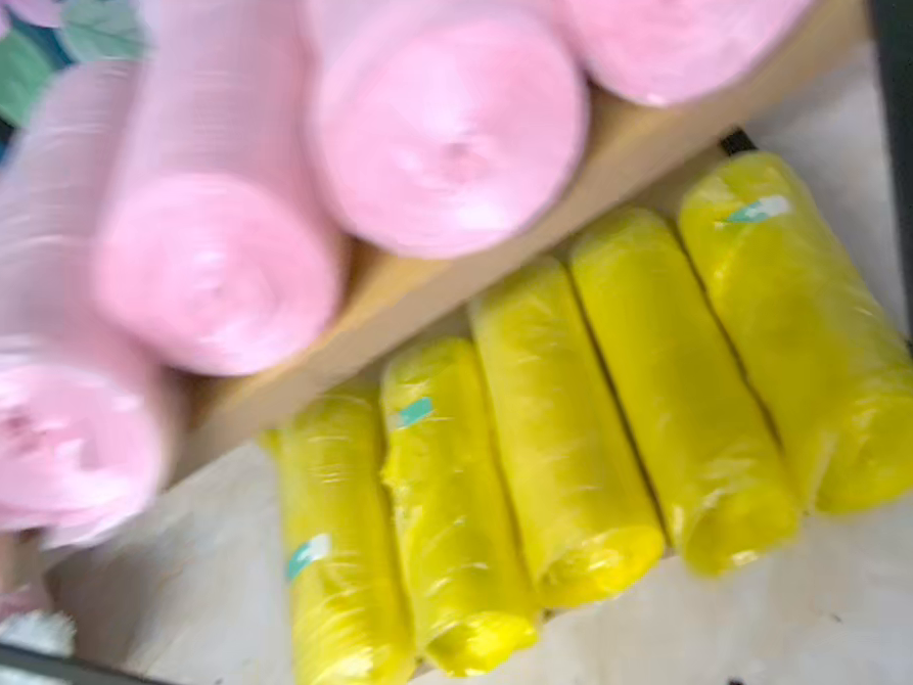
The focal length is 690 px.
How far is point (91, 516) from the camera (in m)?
0.15
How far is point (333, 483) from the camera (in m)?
0.31
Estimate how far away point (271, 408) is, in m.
0.16
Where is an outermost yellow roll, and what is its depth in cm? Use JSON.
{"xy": [831, 370], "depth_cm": 21.3}
